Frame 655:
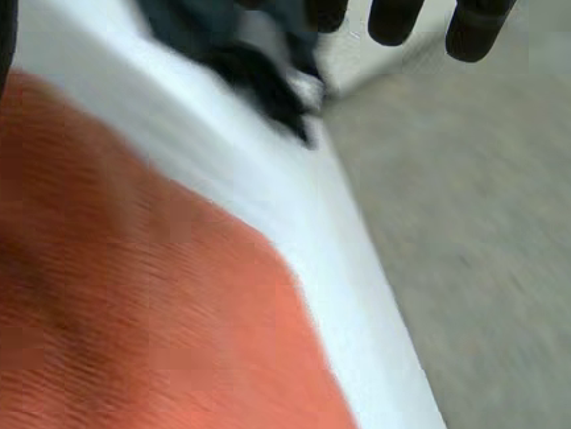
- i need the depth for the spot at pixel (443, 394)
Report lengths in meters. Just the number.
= 0.643
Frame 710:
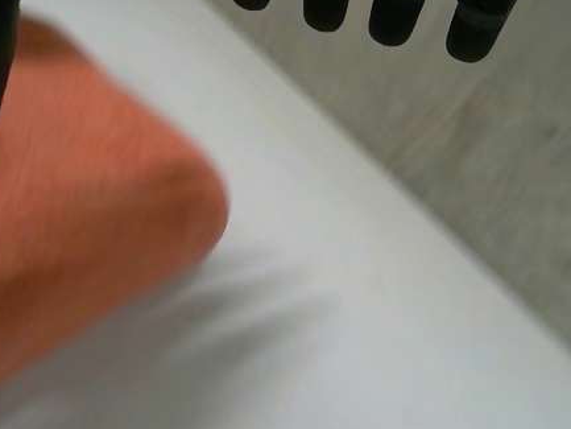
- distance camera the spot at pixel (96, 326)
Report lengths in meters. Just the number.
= 0.215
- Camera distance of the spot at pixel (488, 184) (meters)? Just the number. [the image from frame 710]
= 0.606
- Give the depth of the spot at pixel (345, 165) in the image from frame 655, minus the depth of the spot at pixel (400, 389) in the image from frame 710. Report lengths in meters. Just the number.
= 0.532
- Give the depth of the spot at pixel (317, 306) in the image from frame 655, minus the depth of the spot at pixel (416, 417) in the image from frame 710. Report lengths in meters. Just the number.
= 0.129
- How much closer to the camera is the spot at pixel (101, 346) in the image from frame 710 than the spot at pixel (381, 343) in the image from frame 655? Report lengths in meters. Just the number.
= 0.345
